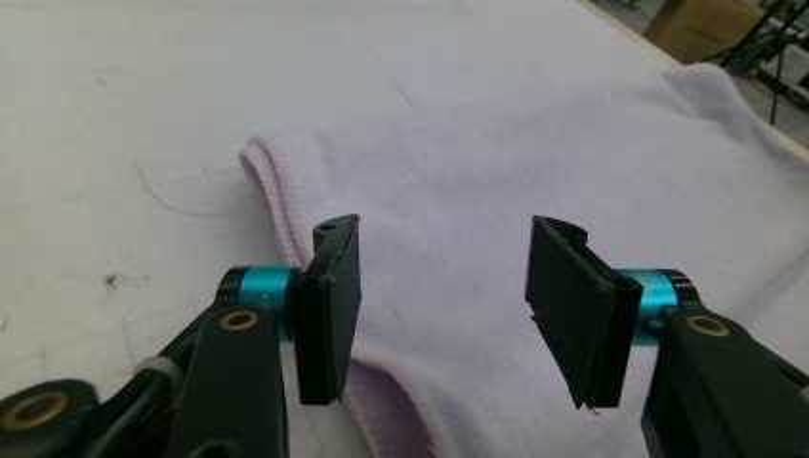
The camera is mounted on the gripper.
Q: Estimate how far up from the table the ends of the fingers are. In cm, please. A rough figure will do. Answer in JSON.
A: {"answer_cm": 5}
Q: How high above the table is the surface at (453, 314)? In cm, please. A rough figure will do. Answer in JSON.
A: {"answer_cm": 0}
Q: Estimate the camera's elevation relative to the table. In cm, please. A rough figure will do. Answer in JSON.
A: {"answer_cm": 13}
